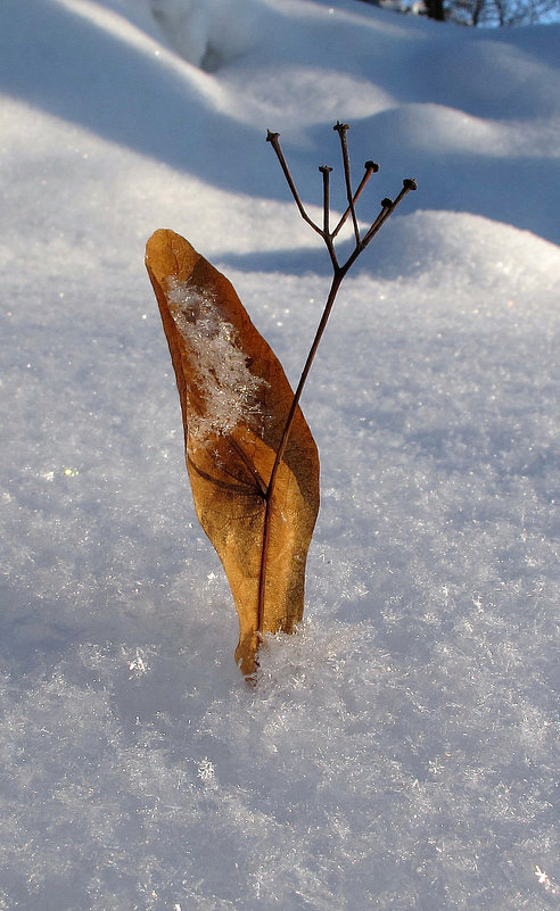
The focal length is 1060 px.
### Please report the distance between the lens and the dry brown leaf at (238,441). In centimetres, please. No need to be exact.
15cm

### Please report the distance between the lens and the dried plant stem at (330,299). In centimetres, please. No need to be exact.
14cm

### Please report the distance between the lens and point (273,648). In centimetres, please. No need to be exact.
16cm

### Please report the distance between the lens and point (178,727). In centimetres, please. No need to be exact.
15cm

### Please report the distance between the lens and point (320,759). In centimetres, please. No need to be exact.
15cm

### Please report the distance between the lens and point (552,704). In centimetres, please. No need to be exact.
16cm

